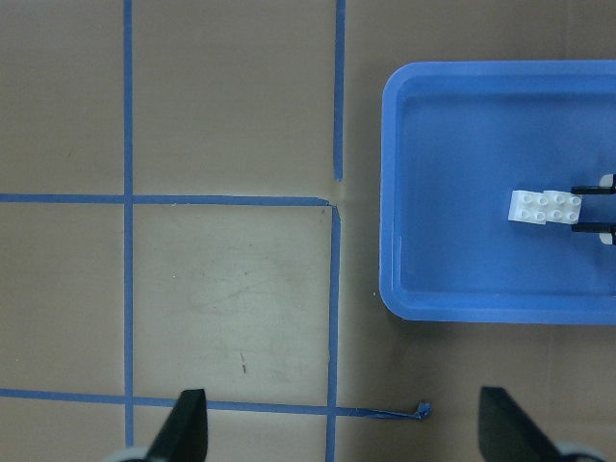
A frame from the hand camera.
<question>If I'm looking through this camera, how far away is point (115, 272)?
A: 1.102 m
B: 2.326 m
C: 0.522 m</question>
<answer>C: 0.522 m</answer>
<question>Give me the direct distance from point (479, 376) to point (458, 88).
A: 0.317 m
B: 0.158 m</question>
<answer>A: 0.317 m</answer>
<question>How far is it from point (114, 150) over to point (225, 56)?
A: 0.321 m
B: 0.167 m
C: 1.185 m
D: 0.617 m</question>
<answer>B: 0.167 m</answer>
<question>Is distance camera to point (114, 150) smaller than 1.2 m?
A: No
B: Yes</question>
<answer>B: Yes</answer>
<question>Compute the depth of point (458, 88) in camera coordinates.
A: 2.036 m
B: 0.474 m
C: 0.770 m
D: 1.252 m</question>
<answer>B: 0.474 m</answer>
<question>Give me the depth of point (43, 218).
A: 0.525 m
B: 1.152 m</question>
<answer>A: 0.525 m</answer>
